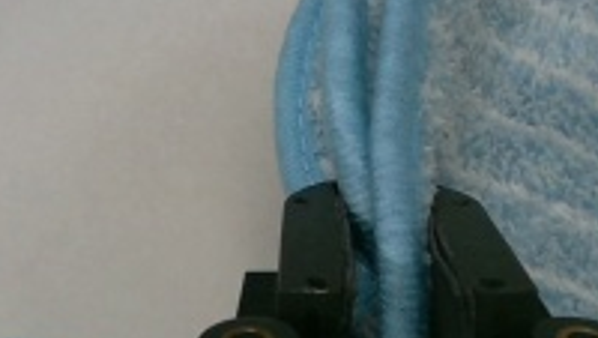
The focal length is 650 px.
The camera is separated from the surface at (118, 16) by 22.3 cm.
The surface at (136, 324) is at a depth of 16.1 cm.
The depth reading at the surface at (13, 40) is 22.7 cm.
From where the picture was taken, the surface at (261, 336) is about 7.0 cm away.
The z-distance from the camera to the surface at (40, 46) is 22.3 cm.
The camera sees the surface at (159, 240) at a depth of 17.2 cm.
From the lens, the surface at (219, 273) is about 16.3 cm away.
